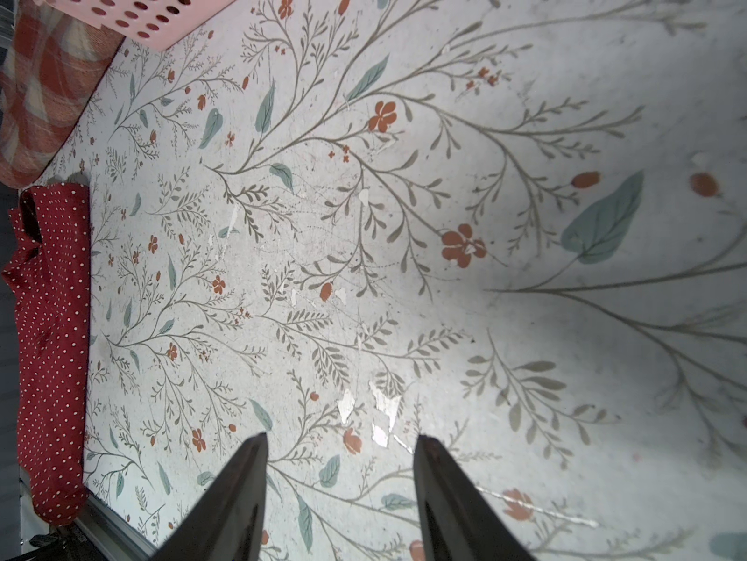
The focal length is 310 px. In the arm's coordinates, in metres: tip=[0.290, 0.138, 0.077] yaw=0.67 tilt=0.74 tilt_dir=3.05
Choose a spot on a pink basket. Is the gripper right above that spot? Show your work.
Pink basket: at (157, 22)
Going straight down, the gripper lands at: (428, 390)
Gap right in the image ≈ -0.209 m
Gap up in the image ≈ 0.239 m
Image right, in the arm's axes = (cos(yaw), sin(yaw)) = (cos(0.67), sin(0.67)) = (0.784, 0.621)
Image up, in the arm's axes = (-sin(yaw), cos(yaw)) = (-0.621, 0.784)
Move = gap right * image right + gap up * image up = -0.209 * (0.784, 0.621) + 0.239 * (-0.621, 0.784) = (-0.312, 0.058) m
Goal = tip + move = (0.290, 0.138) + (-0.312, 0.058) = (-0.022, 0.196) m
Length of the move = sqrt((-0.312)^2 + 0.058^2) = 0.317 m
Lined up (within 0.02 m)? 0.317 >= 0.02, so no
